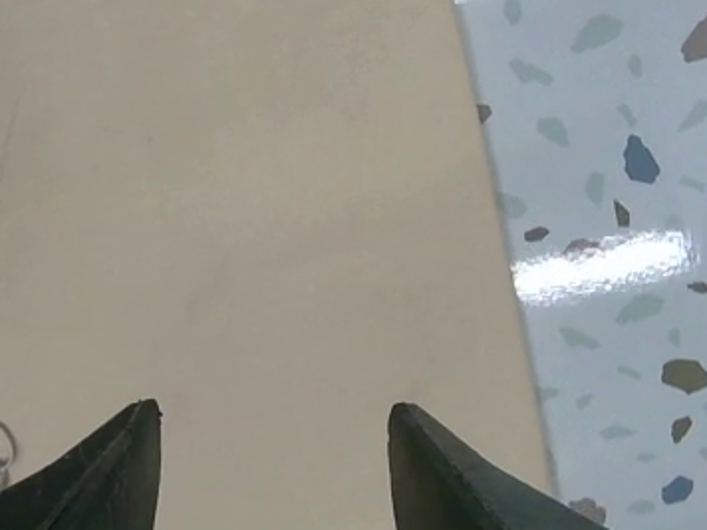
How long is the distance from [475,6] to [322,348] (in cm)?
16.3

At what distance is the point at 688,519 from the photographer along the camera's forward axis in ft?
1.236

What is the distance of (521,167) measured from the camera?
349 mm

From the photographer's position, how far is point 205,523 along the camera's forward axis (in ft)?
1.307

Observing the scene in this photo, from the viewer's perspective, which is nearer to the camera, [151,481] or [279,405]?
[151,481]

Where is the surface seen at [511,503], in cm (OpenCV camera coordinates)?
(1.9, 2.9, 9.4)

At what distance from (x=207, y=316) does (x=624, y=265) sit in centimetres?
19.1

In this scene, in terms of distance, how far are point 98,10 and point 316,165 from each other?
11.9 centimetres

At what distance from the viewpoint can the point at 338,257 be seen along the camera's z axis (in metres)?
0.362

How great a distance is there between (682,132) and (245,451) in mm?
246

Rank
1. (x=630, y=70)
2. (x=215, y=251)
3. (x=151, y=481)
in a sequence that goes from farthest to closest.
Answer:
(x=215, y=251), (x=630, y=70), (x=151, y=481)

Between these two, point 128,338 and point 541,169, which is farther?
point 128,338

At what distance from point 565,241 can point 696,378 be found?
0.087 m

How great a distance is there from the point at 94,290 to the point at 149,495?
0.262m

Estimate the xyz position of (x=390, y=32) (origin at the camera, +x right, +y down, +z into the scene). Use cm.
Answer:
(1.5, -9.7, 34.0)

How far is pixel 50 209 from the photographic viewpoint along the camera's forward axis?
1.210 ft

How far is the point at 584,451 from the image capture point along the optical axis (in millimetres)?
373

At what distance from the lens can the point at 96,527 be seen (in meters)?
0.092

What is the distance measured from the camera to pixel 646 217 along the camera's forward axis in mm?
349

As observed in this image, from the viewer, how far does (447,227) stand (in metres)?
0.355

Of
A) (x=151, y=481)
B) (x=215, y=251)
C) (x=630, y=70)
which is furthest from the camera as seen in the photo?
(x=215, y=251)

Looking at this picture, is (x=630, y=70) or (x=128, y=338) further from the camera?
(x=128, y=338)

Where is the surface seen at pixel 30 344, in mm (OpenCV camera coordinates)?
(-166, 41, 386)
